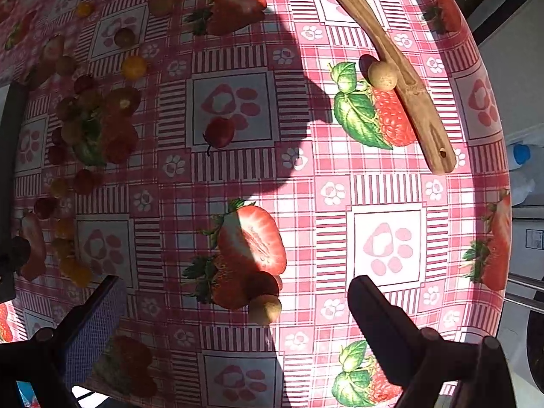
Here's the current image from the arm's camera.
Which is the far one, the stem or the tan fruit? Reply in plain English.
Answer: My answer is the stem.
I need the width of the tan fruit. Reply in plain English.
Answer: I'd estimate 2.4 centimetres.
